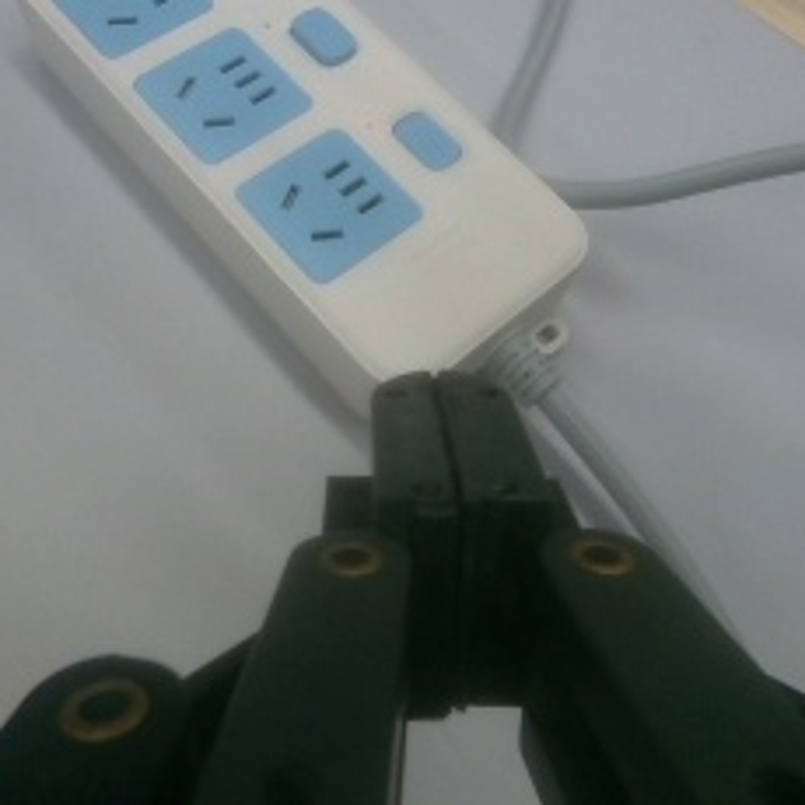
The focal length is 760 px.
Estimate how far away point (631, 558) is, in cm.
7.3
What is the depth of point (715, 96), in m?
0.25
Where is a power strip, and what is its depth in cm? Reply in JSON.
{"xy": [302, 183], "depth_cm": 18.7}
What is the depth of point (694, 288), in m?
0.22
